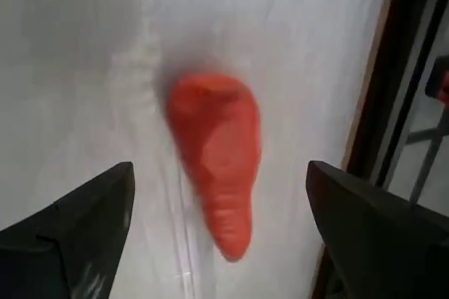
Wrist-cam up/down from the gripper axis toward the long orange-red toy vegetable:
Up.
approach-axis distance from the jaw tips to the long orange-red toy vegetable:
3 centimeters.
